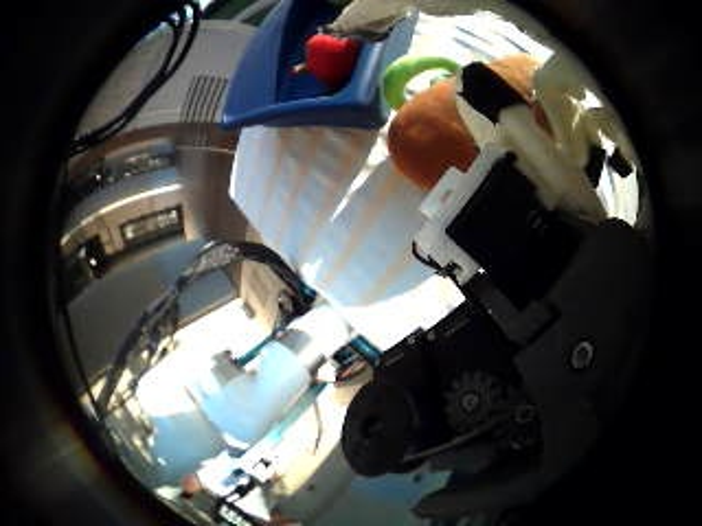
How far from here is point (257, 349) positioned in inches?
25.09

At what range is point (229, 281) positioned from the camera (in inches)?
117.51

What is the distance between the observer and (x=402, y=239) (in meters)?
0.196

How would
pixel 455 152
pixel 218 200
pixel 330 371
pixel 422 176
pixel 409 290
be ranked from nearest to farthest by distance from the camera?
pixel 455 152, pixel 422 176, pixel 409 290, pixel 330 371, pixel 218 200

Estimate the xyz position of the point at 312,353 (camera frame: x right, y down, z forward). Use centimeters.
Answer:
(-6.2, 15.9, 25.2)

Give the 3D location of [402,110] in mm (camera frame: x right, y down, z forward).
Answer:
(38, -107, 91)

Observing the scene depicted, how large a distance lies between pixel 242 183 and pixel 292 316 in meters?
0.466

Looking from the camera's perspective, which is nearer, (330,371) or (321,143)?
(321,143)

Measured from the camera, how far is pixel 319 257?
0.898 feet

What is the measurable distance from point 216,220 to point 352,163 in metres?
3.440

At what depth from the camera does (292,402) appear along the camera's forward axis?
216mm

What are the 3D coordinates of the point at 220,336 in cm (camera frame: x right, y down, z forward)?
(-231.8, 138.8, 233.0)

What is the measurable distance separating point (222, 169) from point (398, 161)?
2983 millimetres

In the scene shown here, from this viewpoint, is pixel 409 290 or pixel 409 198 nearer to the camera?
pixel 409 198

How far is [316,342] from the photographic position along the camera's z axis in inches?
10.51

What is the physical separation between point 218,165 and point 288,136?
296.7 cm

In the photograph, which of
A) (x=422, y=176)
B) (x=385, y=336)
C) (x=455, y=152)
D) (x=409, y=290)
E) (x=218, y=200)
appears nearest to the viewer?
(x=455, y=152)

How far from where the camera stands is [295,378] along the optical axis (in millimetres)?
218

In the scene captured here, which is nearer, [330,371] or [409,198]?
[409,198]

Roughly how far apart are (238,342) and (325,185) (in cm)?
339.5

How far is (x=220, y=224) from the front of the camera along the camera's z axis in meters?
2.438

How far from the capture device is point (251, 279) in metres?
2.330

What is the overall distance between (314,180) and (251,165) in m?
0.193
